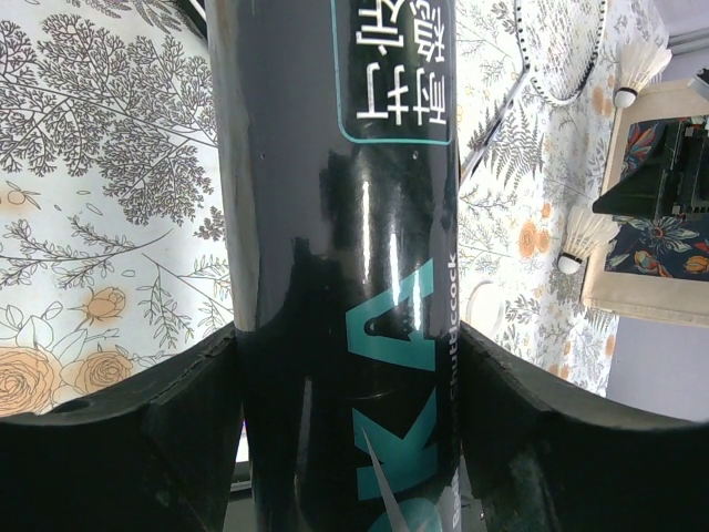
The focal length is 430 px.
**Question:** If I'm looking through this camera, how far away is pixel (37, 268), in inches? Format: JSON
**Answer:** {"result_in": 8.5}

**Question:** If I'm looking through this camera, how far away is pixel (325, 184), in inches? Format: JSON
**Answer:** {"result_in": 3.7}

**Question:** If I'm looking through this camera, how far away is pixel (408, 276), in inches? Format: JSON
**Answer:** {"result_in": 3.9}

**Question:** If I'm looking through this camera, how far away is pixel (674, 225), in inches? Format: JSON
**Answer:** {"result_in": 23.4}

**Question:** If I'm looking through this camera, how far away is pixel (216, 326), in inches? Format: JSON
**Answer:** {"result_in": 11.1}

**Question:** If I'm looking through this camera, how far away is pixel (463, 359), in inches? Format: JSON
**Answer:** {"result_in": 4.7}

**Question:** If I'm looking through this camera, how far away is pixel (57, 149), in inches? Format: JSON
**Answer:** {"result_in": 8.5}

